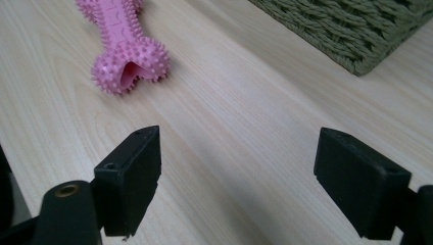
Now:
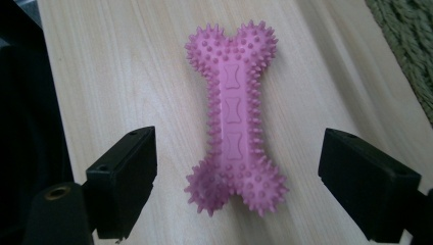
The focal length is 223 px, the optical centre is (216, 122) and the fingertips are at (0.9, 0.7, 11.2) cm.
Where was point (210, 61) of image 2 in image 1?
[93, 2]
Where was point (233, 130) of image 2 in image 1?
[116, 28]
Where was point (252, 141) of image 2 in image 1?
[133, 31]
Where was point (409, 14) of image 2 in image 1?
out of view
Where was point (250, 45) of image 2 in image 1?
out of view
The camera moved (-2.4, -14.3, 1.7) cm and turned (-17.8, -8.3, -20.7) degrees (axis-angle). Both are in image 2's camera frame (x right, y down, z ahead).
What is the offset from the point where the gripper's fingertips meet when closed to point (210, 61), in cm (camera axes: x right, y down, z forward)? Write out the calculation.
Match in image 1: (93, 2)
Lens distortion: small
Without the rotation = (93, 2) rotated by (17.8, 8.3, 20.7) degrees = (177, -139)
Disparity in y = -139 - 61 = -200 px
Pixels from centre = -139 - 122 = -261 px
Depth = (focal length * move down - pixels from centre * move ahead) / disparity = (223 * (-14.3) - (-261) * 1.7) / (-200) = (-3188.9 - (-443.7)) / (-200) = -2745.2 / (-200) = 13.7 cm
Right of the camera = (x - centre x) * depth / focal length = (210 - 216) * 13.7 / 223 = -0.4 cm
Down from the camera = (y - centre y) * depth / focal length = (61 - 122) * 13.7 / 223 = -3.7 cm
Offset = (right, down, depth) - fingertips = (-0.4, -3.7, 13.7) - (0.9, 0.7, 11.2) = (-1.3, -4.4, 2.5) cm
Would the fingertips close on that exact spot? no
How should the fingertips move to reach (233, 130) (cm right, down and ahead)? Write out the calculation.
Match in image 1: (116, 28)
Lens distortion: small
Without the rotation = (116, 28) rotated by (17.8, 8.3, 20.7) degrees = (194, -93)
Disparity in y = -93 - 130 = -223 px
Pixels from centre = -93 - 122 = -215 px
Depth = (focal length * move down - pixels from centre * move ahead) / disparity = (223 * (-14.3) - (-215) * 1.7) / (-223) = (-3188.9 - (-365.5)) / (-223) = -2823.4 / (-223) = 12.7 cm
Right of the camera = (x - centre x) * depth / focal length = (233 - 216) * 12.7 / 223 = 1.0 cm
Down from the camera = (y - centre y) * depth / focal length = (130 - 122) * 12.7 / 223 = 0.5 cm
Offset = (right, down, depth) - fingertips = (1.0, 0.5, 12.7) - (0.9, 0.7, 11.2) = (0.1, -0.2, 1.5) cm
Would the fingertips close on that exact spot? maybe
